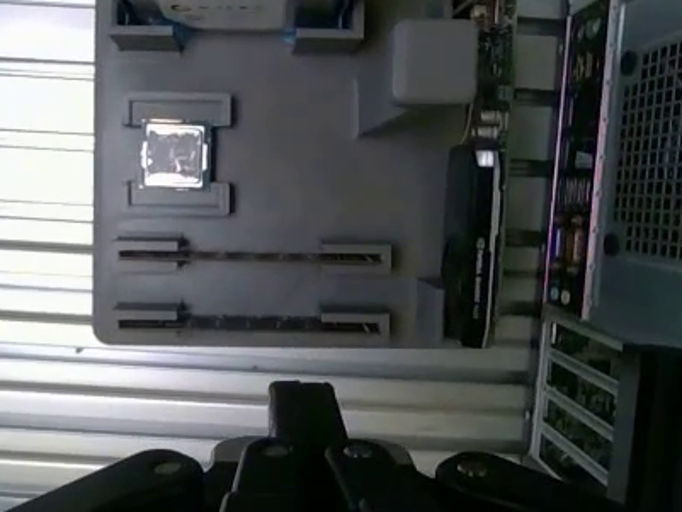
Input: How far does the camera sit from the grey parts tray? Roughly is fine. Answer in a sentence.
Output: I'd estimate 37 cm.
Input: Tell me how wide the processor chip at (176, 145) is. Roughly is fine. Answer in a sentence.
Output: I'd put it at 4 cm.
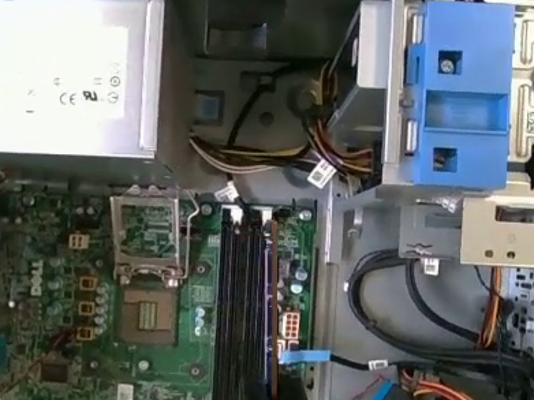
Input: How far does the camera sit from the motherboard at (104, 354)? Roughly is fine. Answer in a sentence.
Output: I'd estimate 40 cm.
Input: Tell me how wide the blue drive bracket is. Roughly is fine. Answer in a sentence.
Output: I'd put it at 4 cm.
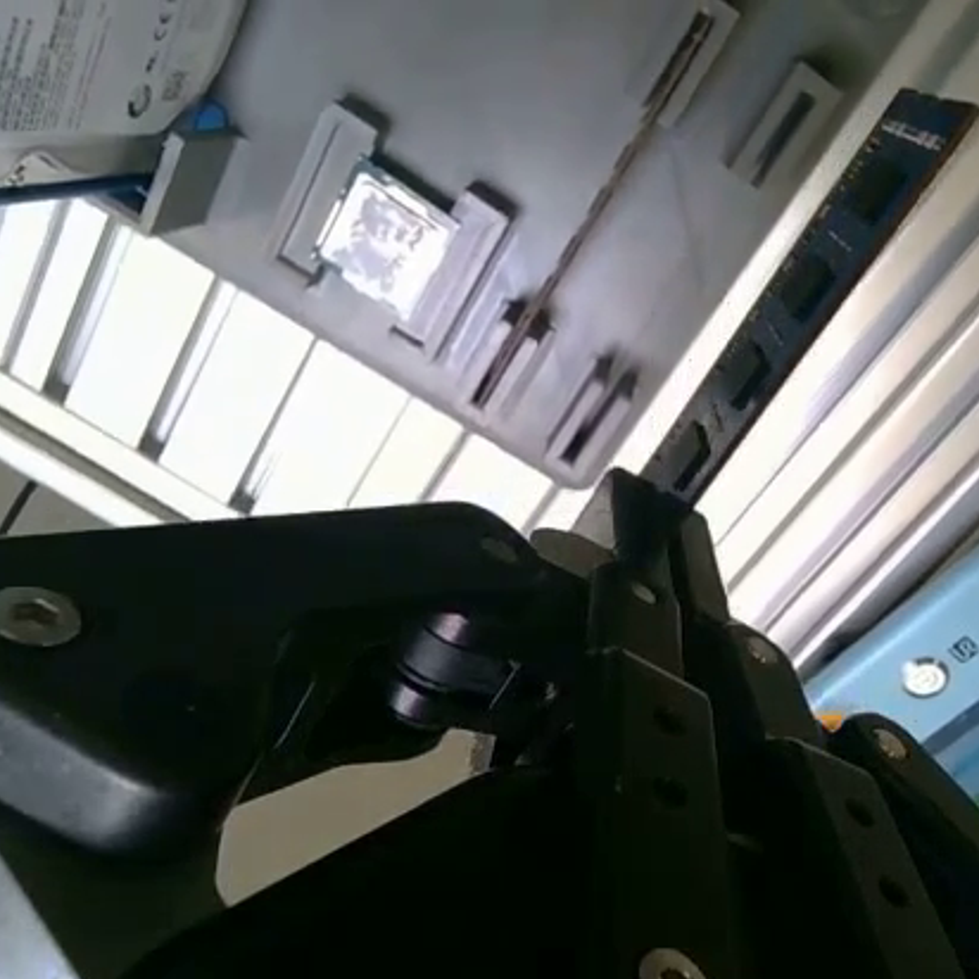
Input: How far does the camera sit from the square silver processor chip? Roughly is fine. Answer in a sentence.
Output: I'd estimate 30 cm.
Input: Tell me how wide the square silver processor chip is. Roughly is fine. Answer in a sentence.
Output: I'd put it at 4 cm.
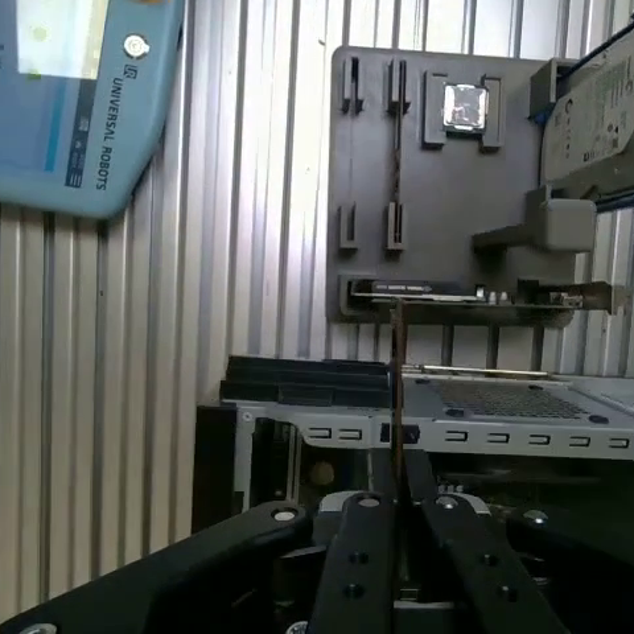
Input: How far does the camera sit from the square silver processor chip at (465, 102)? Roughly is fine. Answer in a sentence.
Output: I'd estimate 40 cm.
